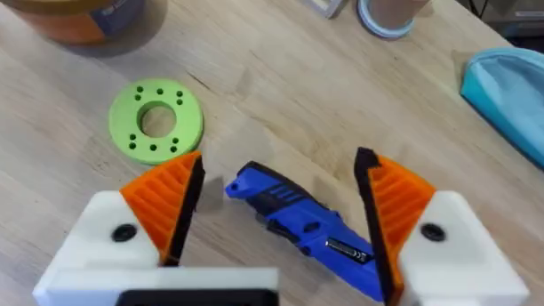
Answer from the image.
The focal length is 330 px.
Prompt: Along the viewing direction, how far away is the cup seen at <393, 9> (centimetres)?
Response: Around 37.3 cm.

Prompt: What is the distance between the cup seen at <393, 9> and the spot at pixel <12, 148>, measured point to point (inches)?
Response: Around 16.7 in.

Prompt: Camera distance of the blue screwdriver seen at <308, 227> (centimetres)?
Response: Around 27.8 cm.

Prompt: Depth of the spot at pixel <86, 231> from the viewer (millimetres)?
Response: Around 119 mm.

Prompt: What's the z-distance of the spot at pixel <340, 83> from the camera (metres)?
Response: Around 0.391 m.

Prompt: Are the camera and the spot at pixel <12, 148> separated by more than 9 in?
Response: Yes.

